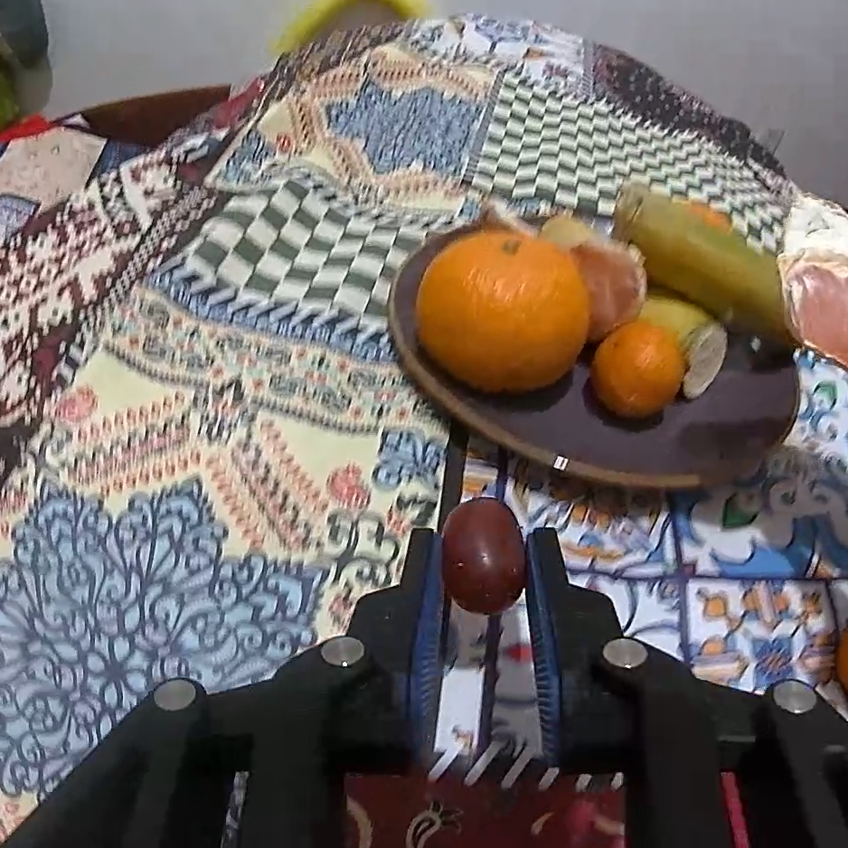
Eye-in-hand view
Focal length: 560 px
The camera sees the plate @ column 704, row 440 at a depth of 20.8 cm.
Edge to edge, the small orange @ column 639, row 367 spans 3.5 cm.
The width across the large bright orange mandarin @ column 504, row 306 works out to 6.3 cm.
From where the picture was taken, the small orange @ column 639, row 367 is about 20.0 cm away.
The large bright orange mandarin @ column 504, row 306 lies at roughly 18.6 cm from the camera.
